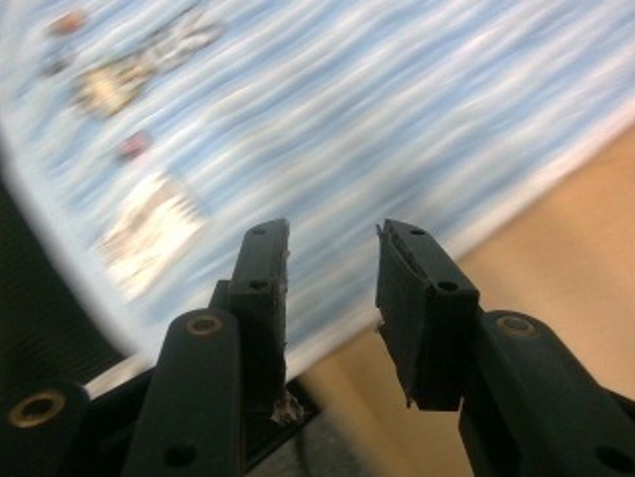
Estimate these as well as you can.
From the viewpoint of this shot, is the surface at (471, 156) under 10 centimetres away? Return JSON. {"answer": false}
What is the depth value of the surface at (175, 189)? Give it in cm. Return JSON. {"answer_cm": 16.4}
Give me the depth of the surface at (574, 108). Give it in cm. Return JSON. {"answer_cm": 16.3}
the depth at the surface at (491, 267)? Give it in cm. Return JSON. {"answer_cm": 15.0}
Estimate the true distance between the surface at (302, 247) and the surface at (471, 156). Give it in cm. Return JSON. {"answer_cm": 6.9}
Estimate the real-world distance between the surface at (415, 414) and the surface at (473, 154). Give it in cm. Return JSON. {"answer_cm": 9.2}
